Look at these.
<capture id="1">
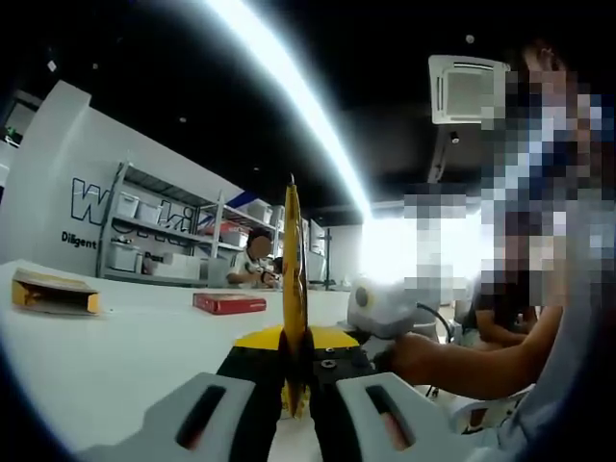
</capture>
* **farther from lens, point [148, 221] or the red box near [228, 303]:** point [148, 221]
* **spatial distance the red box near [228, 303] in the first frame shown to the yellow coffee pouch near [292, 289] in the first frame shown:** 0.576 m
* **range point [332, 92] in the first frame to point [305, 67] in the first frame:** 0.455 m
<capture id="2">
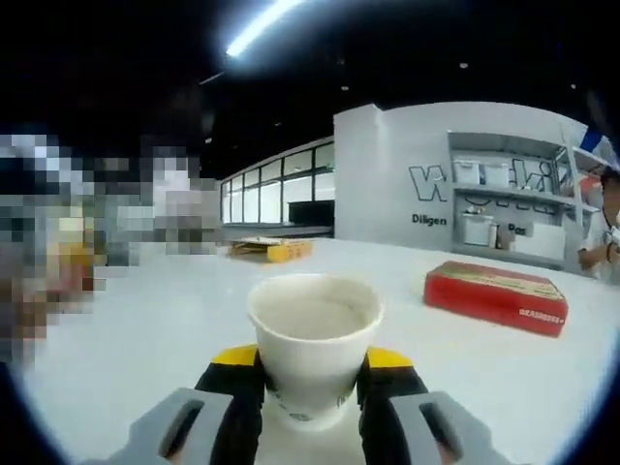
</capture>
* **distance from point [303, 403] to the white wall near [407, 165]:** 2.787 m
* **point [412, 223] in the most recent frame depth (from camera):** 2.356 m
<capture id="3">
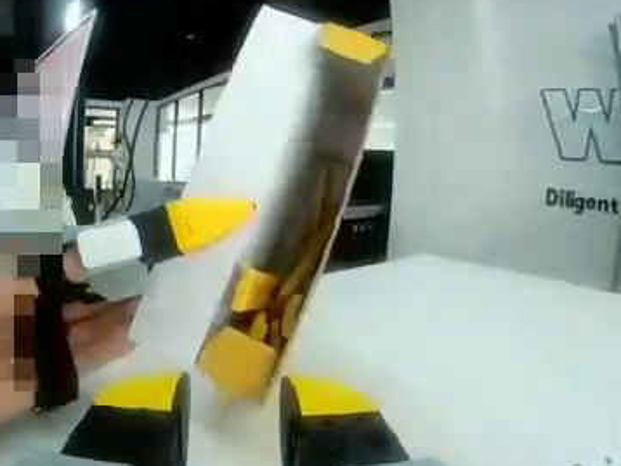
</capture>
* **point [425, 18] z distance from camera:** 2.153 m
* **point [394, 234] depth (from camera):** 2.525 m
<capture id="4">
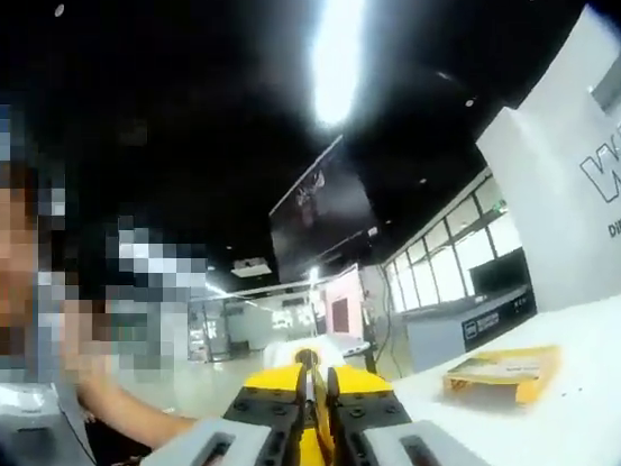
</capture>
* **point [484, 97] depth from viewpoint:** 1.712 m
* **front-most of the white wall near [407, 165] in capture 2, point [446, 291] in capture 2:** point [446, 291] in capture 2
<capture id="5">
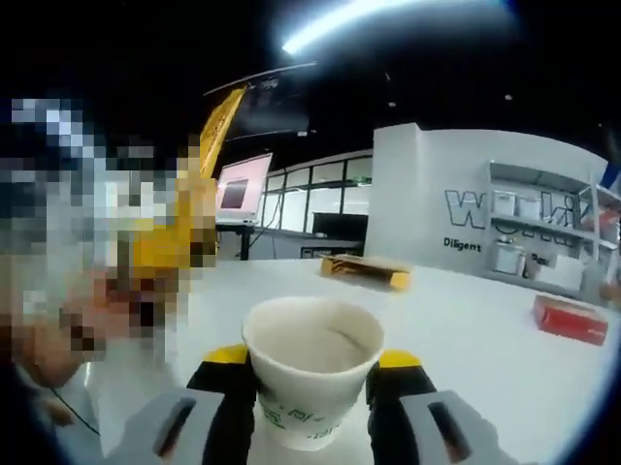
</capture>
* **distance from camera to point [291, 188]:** 5.160 m
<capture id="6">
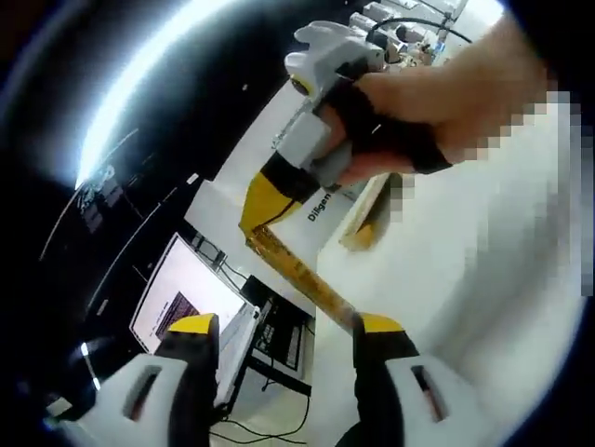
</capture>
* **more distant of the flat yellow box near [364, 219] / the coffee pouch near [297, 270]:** the flat yellow box
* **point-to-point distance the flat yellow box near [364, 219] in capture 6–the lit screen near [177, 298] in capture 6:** 0.459 m
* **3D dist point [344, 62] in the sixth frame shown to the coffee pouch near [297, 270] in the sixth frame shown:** 0.152 m
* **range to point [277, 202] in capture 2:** 4.849 m
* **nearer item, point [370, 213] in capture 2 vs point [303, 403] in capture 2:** point [303, 403] in capture 2
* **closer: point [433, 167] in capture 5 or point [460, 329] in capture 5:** point [460, 329] in capture 5
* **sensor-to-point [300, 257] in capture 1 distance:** 0.112 m
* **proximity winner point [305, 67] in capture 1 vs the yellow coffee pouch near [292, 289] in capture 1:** the yellow coffee pouch near [292, 289] in capture 1
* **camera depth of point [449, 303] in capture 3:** 0.520 m
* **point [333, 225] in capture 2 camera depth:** 3.395 m
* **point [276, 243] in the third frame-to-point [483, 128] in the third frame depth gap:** 1.856 m
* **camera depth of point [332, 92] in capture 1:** 1.849 m
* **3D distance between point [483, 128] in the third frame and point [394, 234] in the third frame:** 0.941 m
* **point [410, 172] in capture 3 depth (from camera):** 2.408 m
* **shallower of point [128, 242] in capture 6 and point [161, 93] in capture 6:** point [128, 242] in capture 6
